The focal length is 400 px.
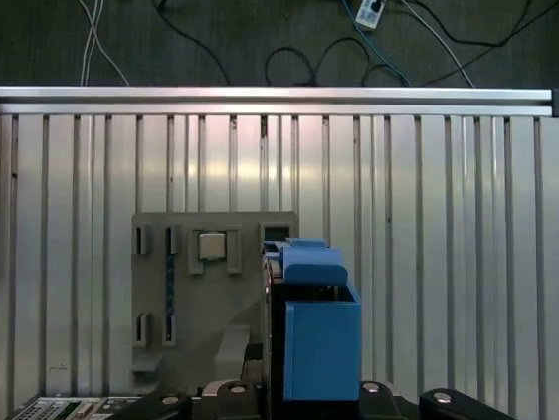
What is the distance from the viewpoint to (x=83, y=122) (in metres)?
0.50

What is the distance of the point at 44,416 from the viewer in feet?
1.39

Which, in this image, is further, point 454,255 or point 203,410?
point 454,255

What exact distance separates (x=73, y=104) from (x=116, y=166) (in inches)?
3.89

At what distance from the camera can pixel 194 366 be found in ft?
1.60

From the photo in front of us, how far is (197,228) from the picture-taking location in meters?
0.48

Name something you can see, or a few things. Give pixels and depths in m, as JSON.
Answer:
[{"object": "grey fixture", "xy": [183, 297], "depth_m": 0.487}, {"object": "slatted bench", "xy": [452, 245], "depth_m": 0.514}, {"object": "disk", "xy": [321, 346], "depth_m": 0.104}]

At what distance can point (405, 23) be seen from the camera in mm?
1374

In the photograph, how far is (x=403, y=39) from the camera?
1.37 meters

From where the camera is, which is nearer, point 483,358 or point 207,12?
point 483,358

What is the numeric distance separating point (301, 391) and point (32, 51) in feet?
5.35

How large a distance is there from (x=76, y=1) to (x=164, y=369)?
1.39 m

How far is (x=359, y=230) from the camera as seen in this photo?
0.51 meters

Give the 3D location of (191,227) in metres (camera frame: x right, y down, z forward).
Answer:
(-0.108, 0.021, 0.483)

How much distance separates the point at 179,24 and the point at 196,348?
1210 millimetres

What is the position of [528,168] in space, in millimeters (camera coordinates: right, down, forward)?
(327, -54, 520)

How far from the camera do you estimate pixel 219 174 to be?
50.3 centimetres
